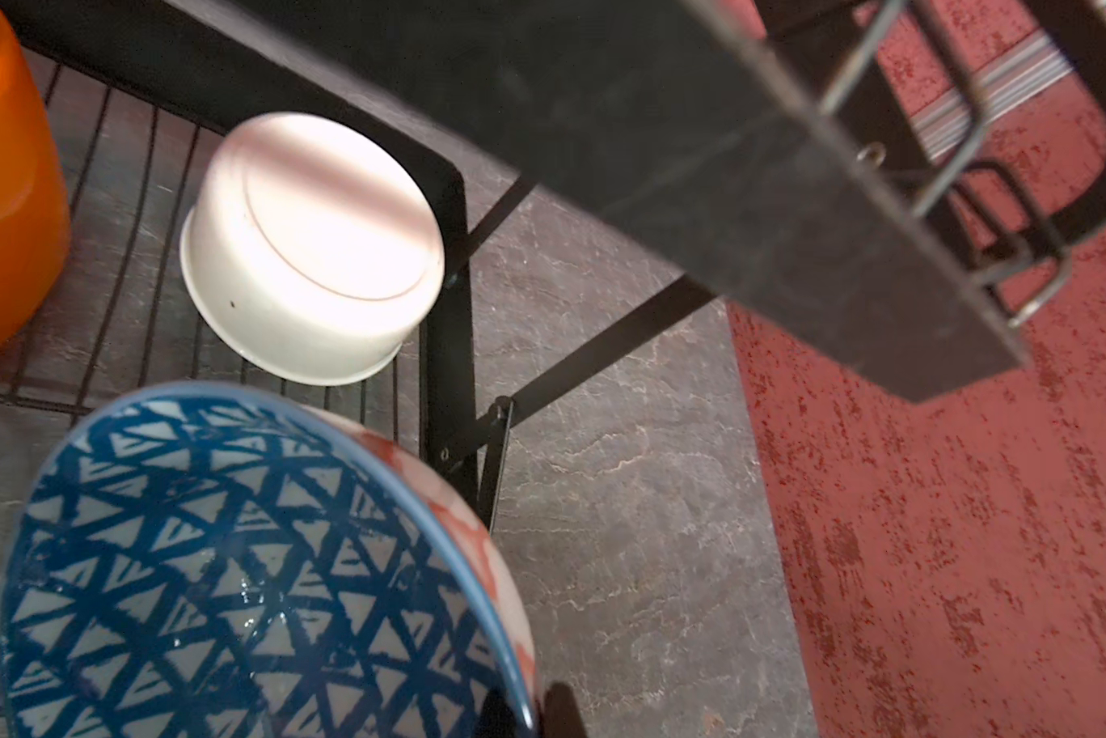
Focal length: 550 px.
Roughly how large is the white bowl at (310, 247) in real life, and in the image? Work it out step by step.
Physical span: about 10.9 cm
Edges: (248, 360), (373, 142)
Span in pixels = sqrt((373 - 248)^2 + (360 - 142)^2) = 251 px
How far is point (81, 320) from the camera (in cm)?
20.9
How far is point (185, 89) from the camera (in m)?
0.251
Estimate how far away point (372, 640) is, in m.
0.139
